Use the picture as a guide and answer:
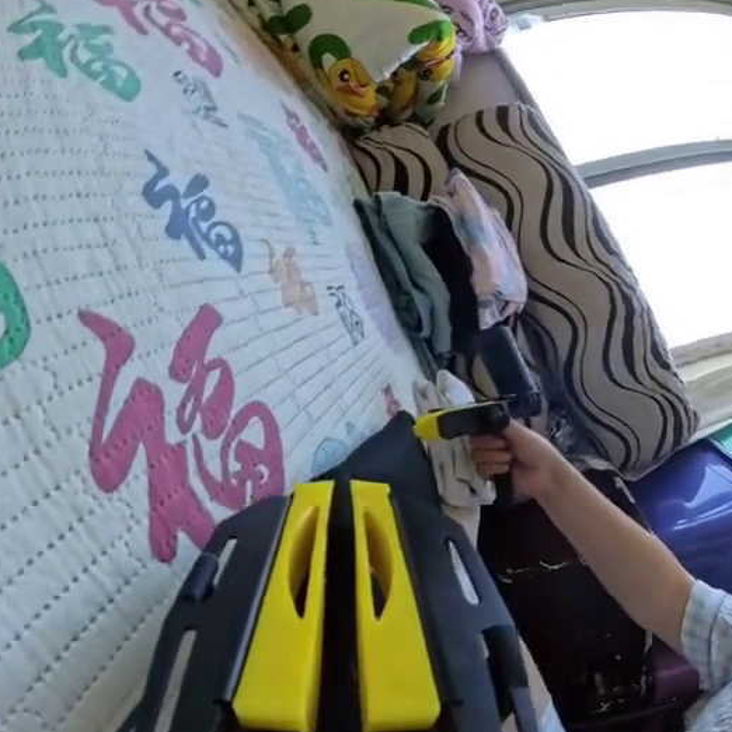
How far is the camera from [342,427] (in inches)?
11.89

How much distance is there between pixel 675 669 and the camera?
0.606 metres

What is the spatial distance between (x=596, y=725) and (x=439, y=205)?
4.129 ft

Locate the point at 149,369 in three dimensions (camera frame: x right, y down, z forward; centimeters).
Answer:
(-9.1, -0.3, 15.3)

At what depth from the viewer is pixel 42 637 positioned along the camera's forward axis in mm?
70

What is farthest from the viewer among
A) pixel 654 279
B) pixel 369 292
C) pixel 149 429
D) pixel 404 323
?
pixel 654 279

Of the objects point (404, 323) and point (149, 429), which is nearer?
point (149, 429)

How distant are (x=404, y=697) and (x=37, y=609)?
108 mm

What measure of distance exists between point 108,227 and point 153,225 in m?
0.031

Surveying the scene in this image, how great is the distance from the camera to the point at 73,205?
14.3 cm

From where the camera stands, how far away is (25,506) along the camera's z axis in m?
0.086

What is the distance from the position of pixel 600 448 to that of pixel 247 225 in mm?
1027

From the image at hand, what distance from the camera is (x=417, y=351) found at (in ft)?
2.204

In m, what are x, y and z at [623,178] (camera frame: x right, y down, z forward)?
(0.915, -0.735, 1.221)

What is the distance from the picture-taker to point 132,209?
0.176 m

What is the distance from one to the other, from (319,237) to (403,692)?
422mm

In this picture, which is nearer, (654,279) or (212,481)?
(212,481)

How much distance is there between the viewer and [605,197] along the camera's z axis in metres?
1.296

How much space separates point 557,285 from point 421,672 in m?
1.005

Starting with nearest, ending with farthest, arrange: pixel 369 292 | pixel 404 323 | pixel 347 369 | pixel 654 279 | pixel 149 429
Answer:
pixel 149 429 < pixel 347 369 < pixel 369 292 < pixel 404 323 < pixel 654 279

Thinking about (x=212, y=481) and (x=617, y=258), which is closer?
(x=212, y=481)

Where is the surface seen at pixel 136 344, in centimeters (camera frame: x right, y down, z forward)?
(-9.6, -1.4, 15.2)

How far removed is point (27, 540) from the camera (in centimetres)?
8.2
